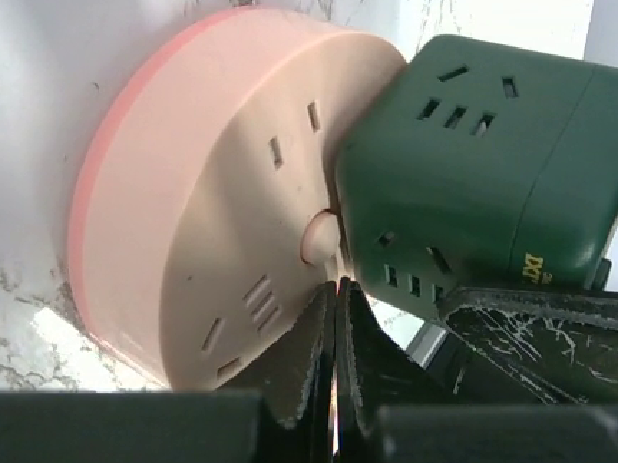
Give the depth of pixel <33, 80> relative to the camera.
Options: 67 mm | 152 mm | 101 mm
101 mm

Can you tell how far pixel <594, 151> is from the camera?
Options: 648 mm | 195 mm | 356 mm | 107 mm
107 mm

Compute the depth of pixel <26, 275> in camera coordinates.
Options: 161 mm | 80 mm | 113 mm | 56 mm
113 mm

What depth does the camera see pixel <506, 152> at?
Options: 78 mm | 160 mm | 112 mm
112 mm

